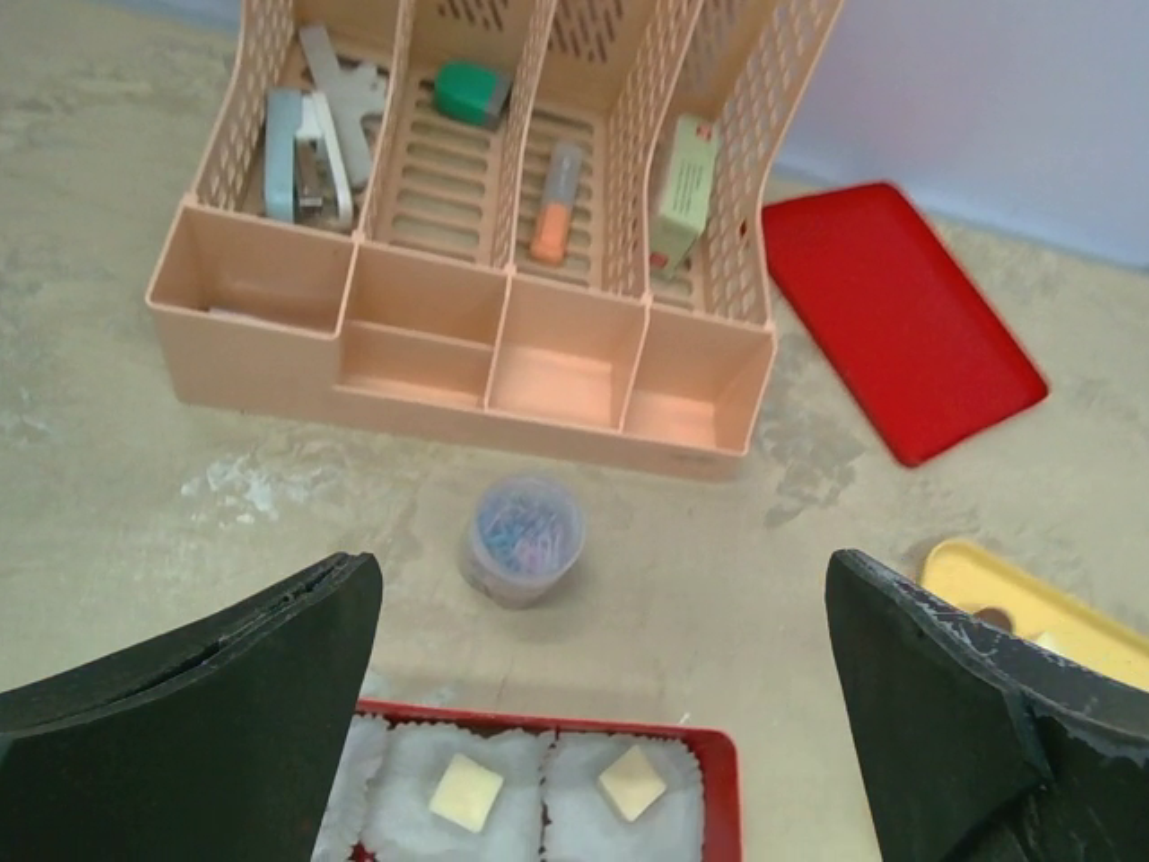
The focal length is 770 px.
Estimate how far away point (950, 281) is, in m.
0.694
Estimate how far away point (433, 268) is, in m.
0.409
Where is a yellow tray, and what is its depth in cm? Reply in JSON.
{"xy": [979, 582], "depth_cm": 54.4}
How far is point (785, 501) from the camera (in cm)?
52.3
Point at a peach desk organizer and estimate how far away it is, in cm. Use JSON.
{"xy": [403, 331], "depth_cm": 41.4}
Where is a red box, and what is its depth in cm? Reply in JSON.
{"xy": [710, 744], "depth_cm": 38.6}
